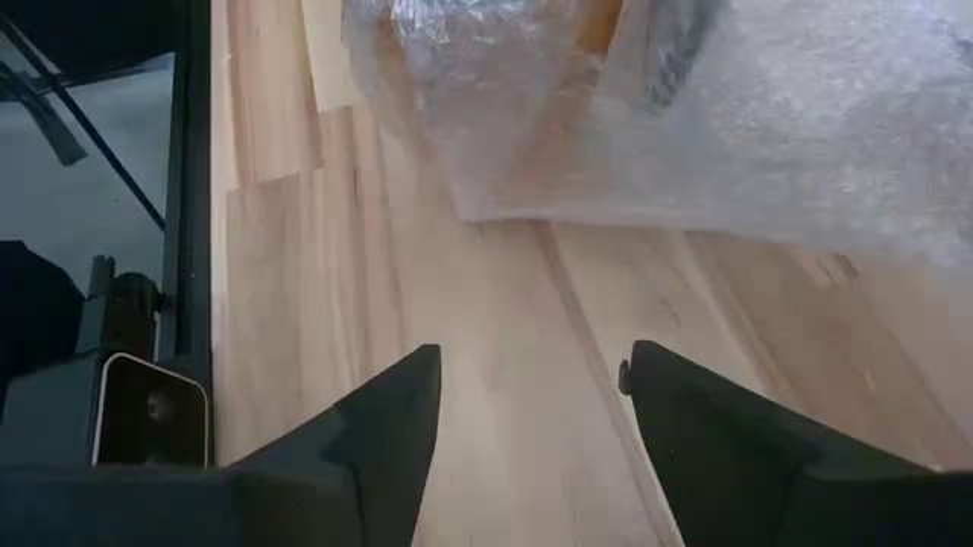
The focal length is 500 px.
What does the arm have to do, in the gripper's frame, to bring its fingertips to the bubble wrap at 765,116?
It needs 4.6 inches to the right, 1.8 inches up and 5.4 inches forward.
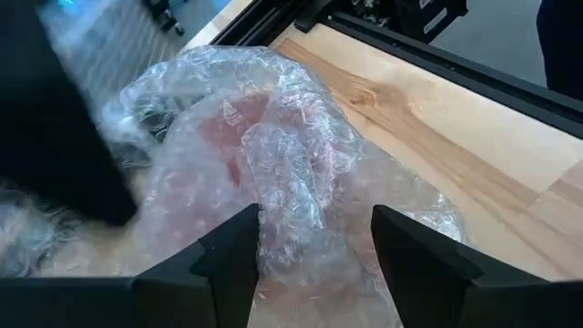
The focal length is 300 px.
What does the arm have to do, in the gripper's frame, to bring its fingertips to the bubble wrap at 230,130?
It needs 1.5 inches to the left, 1.0 inches up and 1.3 inches forward.
